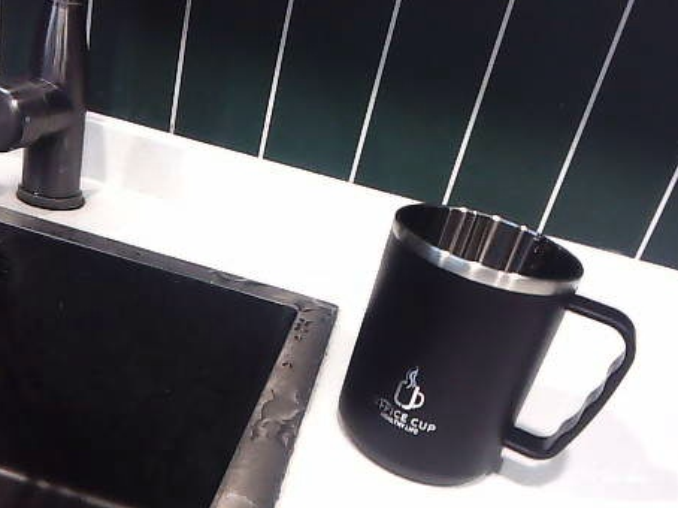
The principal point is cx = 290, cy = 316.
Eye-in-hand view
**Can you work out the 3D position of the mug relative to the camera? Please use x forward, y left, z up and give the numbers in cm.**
(26.9, -7.2, 0.8)

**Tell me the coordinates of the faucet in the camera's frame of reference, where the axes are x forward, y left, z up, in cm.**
(44.1, 16.5, 12.9)

